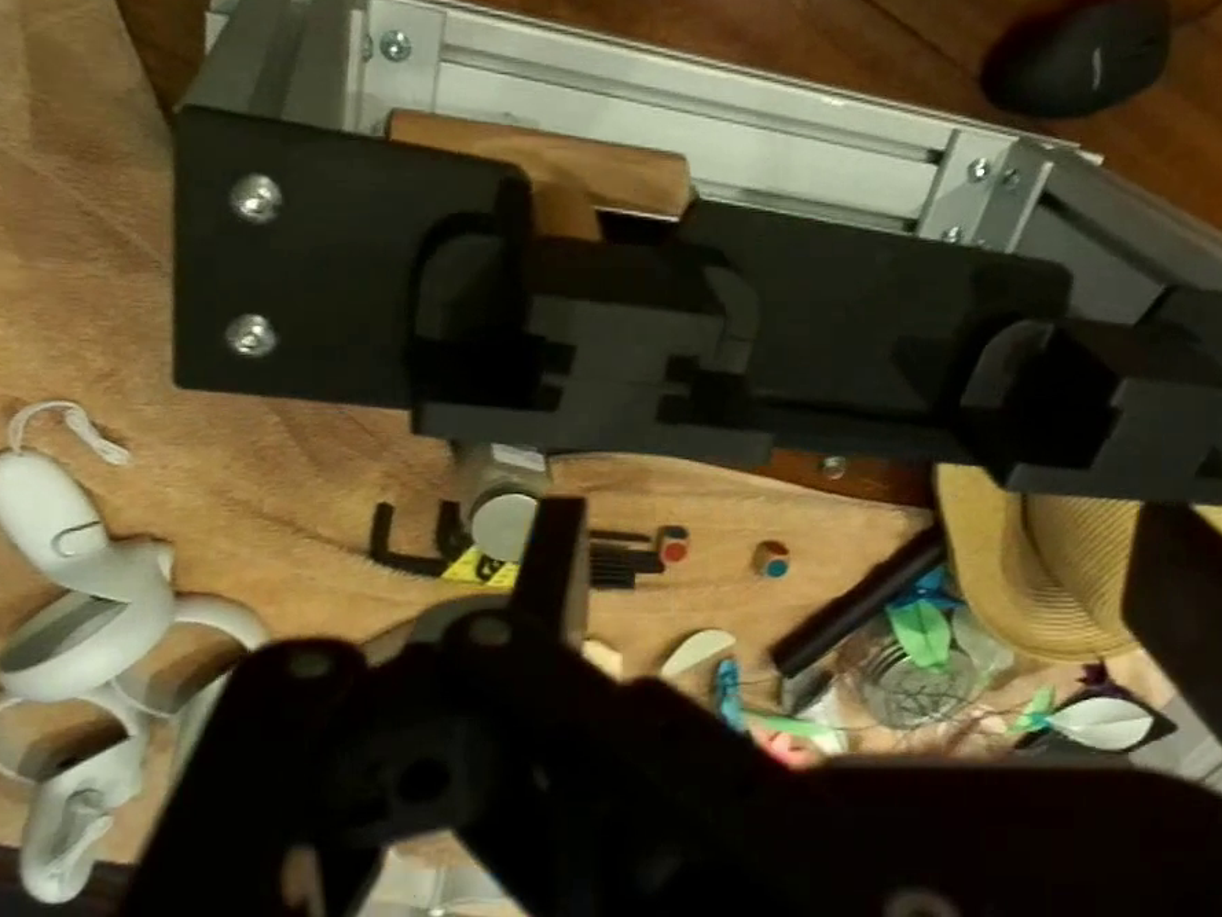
* **true length of the corded mouse at pixel (x=1079, y=59):** 0.106 metres
* **object width the corded mouse at pixel (x=1079, y=59):** 0.058 metres
